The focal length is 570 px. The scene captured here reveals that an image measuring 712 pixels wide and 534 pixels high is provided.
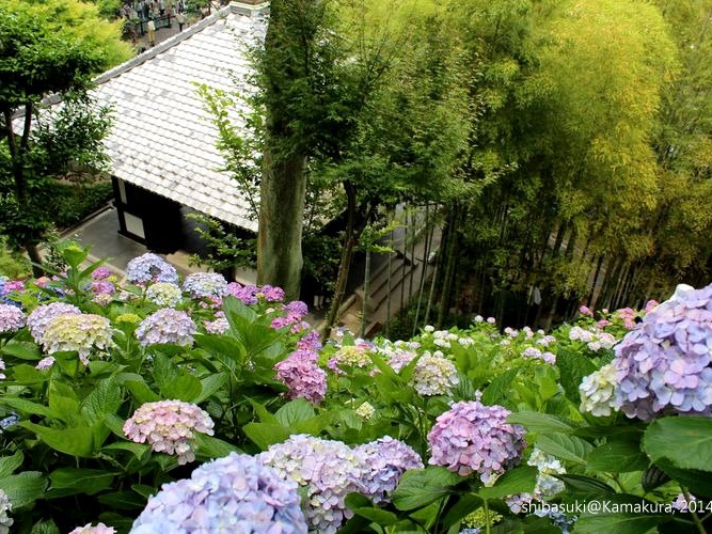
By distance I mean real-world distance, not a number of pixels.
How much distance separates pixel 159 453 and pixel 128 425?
0.33 ft

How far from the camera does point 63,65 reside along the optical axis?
5641 millimetres

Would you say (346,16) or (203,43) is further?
(203,43)

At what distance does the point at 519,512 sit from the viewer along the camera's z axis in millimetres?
1196

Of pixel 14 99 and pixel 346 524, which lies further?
pixel 14 99

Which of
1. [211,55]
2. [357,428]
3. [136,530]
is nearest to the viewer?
[136,530]

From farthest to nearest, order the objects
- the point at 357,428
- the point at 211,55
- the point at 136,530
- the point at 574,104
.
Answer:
the point at 211,55, the point at 574,104, the point at 357,428, the point at 136,530

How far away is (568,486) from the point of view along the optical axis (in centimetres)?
105

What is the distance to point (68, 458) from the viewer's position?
1337mm

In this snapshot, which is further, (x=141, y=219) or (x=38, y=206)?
(x=141, y=219)

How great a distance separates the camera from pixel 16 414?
1.41m

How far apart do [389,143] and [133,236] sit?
22.5ft

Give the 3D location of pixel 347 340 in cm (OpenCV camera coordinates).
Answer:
(-3, 28, 219)

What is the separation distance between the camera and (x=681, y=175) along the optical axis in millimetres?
6202

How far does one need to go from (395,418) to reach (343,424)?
0.46 ft

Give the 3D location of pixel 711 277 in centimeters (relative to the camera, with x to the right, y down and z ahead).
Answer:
(534, 15, 863)

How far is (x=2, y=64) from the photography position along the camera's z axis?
531 centimetres

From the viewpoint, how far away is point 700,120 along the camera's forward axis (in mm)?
6123

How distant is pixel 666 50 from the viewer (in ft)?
17.3

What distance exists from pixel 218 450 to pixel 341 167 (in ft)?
10.1

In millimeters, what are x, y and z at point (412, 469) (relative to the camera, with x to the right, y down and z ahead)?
(112, 401, 1130)

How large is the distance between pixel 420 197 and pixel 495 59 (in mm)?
1724

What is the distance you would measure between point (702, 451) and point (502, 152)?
5.04m
